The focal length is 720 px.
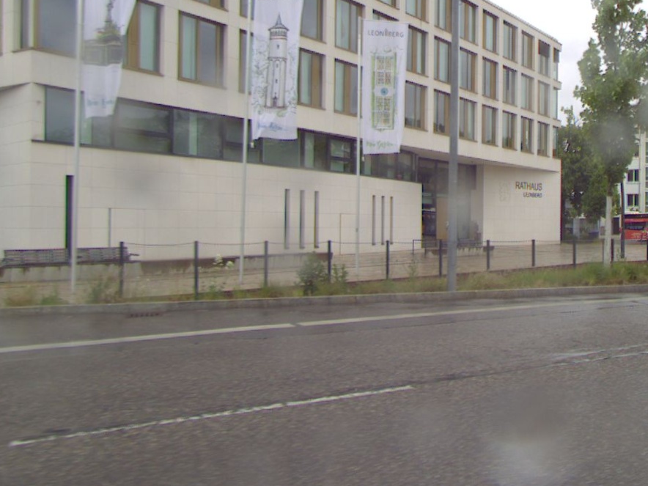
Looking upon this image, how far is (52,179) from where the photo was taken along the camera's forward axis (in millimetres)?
26392

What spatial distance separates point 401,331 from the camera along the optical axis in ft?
26.9

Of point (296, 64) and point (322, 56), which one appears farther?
point (322, 56)

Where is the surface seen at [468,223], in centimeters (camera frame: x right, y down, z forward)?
(1103, -140, 5392)

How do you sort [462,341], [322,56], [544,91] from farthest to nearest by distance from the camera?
[544,91]
[322,56]
[462,341]

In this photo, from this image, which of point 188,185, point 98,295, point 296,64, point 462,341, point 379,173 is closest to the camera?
point 462,341

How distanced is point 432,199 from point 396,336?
1753 inches

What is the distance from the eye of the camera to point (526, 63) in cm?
5592

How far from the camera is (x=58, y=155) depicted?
86.9ft

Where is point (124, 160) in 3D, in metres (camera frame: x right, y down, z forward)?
(-7.28, -3.02, 28.48)

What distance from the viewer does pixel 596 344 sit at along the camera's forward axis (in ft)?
24.7

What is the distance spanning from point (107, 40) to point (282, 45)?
475 cm

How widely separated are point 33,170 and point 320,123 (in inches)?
587

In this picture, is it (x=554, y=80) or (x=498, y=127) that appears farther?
(x=554, y=80)

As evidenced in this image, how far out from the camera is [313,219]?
37453mm

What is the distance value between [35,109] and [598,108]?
19.5m

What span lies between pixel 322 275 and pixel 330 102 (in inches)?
1009

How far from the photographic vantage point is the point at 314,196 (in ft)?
123

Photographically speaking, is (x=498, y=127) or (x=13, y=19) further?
(x=498, y=127)

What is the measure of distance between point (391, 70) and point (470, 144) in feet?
91.0

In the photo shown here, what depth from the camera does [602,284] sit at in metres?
12.9

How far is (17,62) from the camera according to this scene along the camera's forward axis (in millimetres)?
25816

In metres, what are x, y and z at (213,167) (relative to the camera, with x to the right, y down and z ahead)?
(-4.54, -3.11, 31.71)
